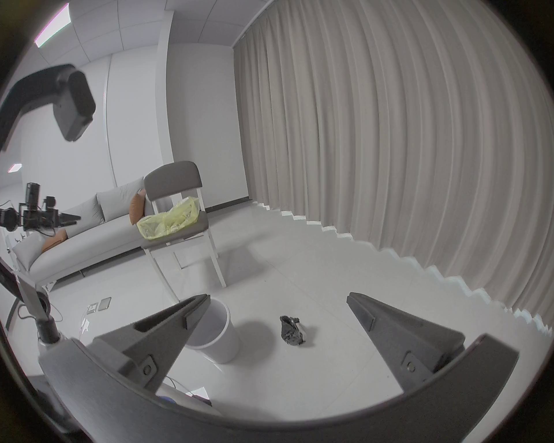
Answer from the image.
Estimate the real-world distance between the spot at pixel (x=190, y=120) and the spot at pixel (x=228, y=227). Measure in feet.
5.9 feet
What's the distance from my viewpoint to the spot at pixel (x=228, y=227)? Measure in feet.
5.9 feet
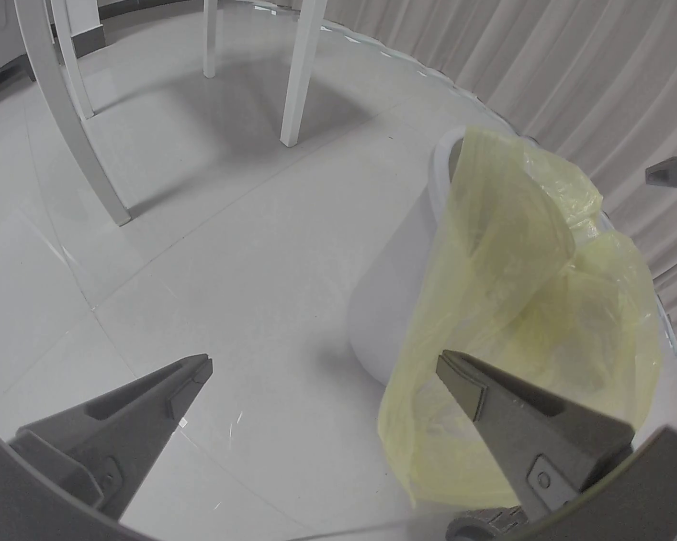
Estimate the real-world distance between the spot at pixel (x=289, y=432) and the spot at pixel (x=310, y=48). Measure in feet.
1.7 feet
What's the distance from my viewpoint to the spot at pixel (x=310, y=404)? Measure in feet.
0.9 feet
